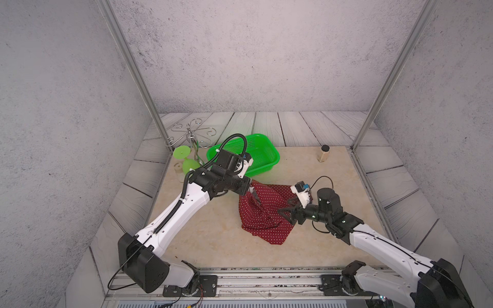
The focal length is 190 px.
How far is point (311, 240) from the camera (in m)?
0.864
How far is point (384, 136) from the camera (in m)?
1.005
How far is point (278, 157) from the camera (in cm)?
107.3
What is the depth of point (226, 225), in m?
0.915
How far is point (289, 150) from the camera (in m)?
1.229
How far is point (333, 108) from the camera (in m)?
1.067
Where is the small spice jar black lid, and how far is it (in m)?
(322, 157), 1.124 m
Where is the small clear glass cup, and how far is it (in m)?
(178, 168), 0.999 m
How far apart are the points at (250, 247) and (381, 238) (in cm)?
50.9
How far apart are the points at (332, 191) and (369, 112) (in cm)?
68.3
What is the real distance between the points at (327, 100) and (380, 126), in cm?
31.4
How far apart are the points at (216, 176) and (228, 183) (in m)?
0.077
